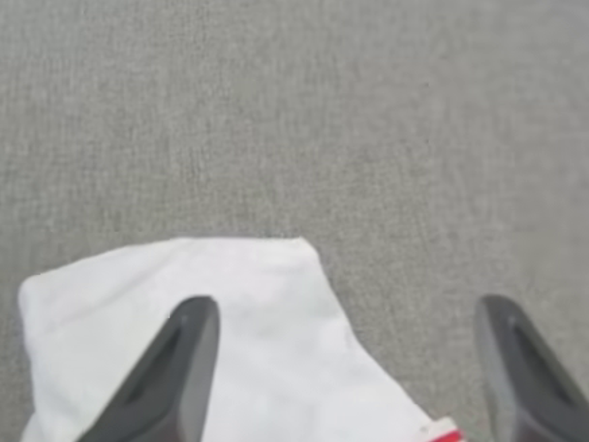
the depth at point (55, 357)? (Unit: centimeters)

Roughly 19.5cm.

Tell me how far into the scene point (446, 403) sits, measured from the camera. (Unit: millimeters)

Roughly 202mm.

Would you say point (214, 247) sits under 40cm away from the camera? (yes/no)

yes

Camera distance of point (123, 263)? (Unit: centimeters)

21.4cm, roughly.

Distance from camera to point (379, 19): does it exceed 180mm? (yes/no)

yes

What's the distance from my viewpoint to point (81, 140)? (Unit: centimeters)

That's 26.5cm.

